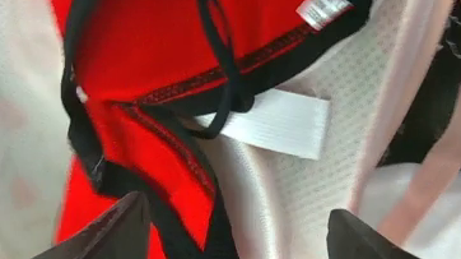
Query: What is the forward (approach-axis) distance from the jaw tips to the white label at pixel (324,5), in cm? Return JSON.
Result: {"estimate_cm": 7.0}
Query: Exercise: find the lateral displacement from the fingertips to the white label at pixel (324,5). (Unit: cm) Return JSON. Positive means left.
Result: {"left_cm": -3.2}
